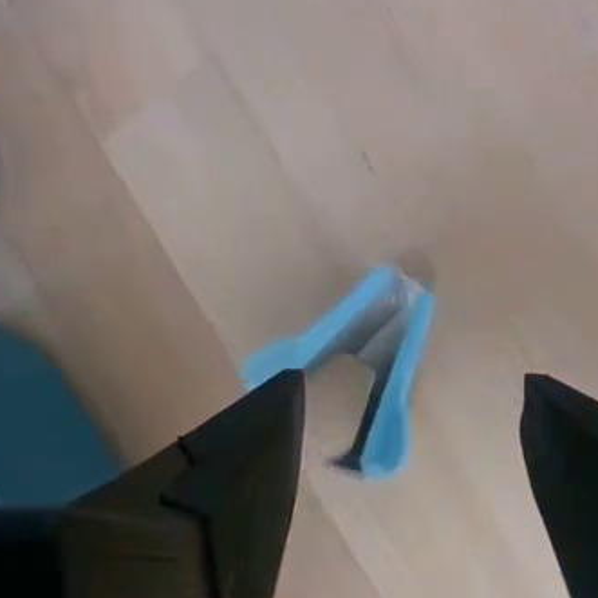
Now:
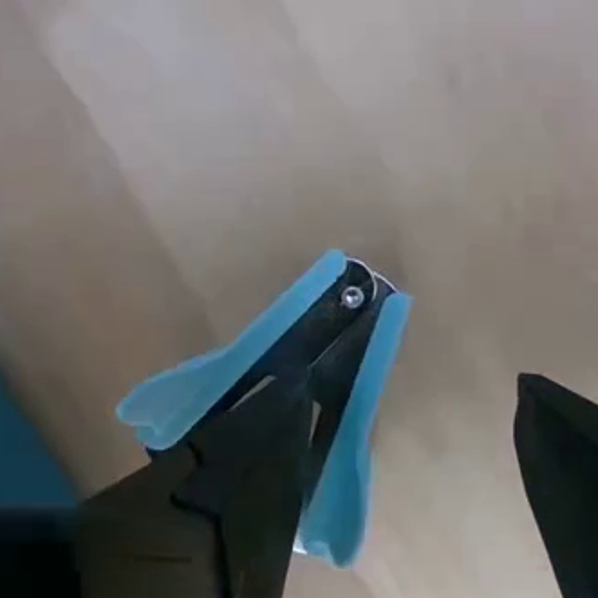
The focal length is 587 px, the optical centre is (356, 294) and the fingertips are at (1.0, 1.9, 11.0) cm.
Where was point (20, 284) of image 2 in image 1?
[83, 313]
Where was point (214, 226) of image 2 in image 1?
[219, 272]
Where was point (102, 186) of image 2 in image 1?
[140, 245]
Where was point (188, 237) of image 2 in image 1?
[199, 278]
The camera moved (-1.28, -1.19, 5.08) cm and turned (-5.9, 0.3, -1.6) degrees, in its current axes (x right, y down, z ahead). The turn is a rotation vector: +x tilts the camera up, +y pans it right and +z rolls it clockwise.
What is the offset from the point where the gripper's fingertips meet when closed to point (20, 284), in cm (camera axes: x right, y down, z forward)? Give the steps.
Same point in image 1: (83, 313)
Lens distortion: small
Corrected for the turn = (83, 313) rotated by (5.9, -0.3, 1.6) degrees = (79, 245)
Parallax in x = 79 - 20 = 59 px
Pixels from centre = 79 - 356 = -277 px
Depth = (focal length × move right - pixels from centre × move ahead) / parallax = (587 × (-1.28) - (-277) × 5.08) / 59 = (-751.36 - (-1407.16)) / 59 = 655.8 / 59 = 11.1 cm
Right of the camera = (x - centre x) × depth / focal length = (20 - 356) × 11.1 / 587 = -6.4 cm
Down from the camera = (y - centre y) × depth / focal length = (284 - 294) × 11.1 / 587 = -0.2 cm
Offset = (right, down, depth) - fingertips = (-6.4, -0.2, 11.1) - (1.0, 1.9, 11.0) = (-7.4, -2.1, 0.1) cm
Between the fingers? no
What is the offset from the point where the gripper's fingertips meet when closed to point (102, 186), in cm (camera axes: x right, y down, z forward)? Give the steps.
Same point in image 1: (140, 245)
Lens distortion: small
Corrected for the turn = (140, 245) rotated by (5.9, -0.3, 1.6) degrees = (136, 177)
Parallax in x = 136 - 102 = 34 px
Pixels from centre = 136 - 356 = -220 px
Depth = (focal length × move right - pixels from centre × move ahead) / parallax = (587 × (-1.28) - (-220) × 5.08) / 34 = (-751.36 - (-1117.6)) / 34 = 366.24 / 34 = 10.8 cm
Right of the camera = (x - centre x) × depth / focal length = (102 - 356) × 10.8 / 587 = -4.7 cm
Down from the camera = (y - centre y) × depth / focal length = (186 - 294) × 10.8 / 587 = -2.0 cm
Offset = (right, down, depth) - fingertips = (-4.7, -2.0, 10.8) - (1.0, 1.9, 11.0) = (-5.7, -3.9, -0.2) cm
Between the fingers? no
